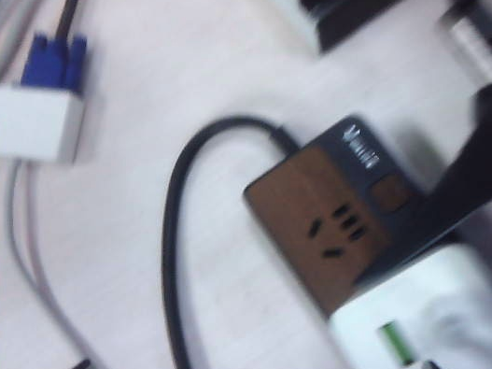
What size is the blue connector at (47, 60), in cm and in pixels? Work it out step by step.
Actual size ≈ 3.1 cm
Edge pixels: (28, 58), (82, 65)
Size in the image = √((82 - 28)² + (65 - 58)²) = 54 px
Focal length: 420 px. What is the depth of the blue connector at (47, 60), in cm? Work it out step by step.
Depth = focal length · actual size / size in the image = 420 · 3.1 / 54 = 24.1 cm
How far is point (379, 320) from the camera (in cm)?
11.9
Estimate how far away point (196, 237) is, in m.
0.231
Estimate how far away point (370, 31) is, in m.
0.243
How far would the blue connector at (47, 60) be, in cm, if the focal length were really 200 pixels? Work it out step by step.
Depth = focal length · actual size / size in the image = 200 · 3.1 / 54 = 11.5 cm
